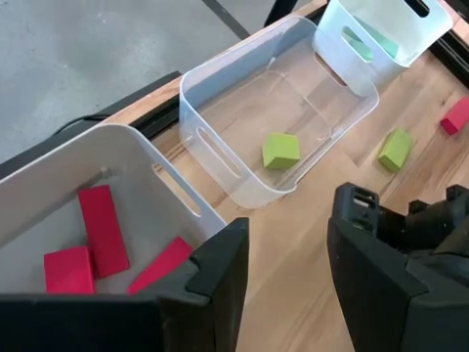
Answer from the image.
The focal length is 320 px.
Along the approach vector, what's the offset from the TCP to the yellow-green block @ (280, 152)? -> 0.226 m
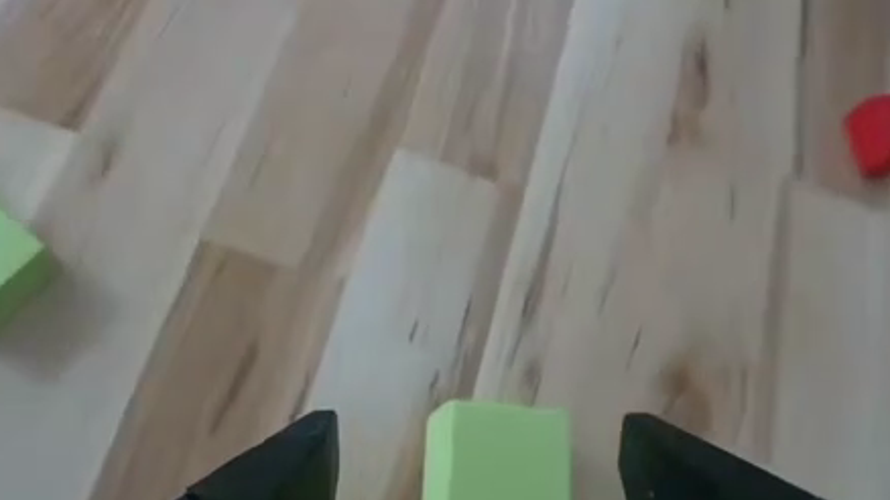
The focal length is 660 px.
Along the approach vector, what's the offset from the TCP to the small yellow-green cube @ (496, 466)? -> 0.038 m
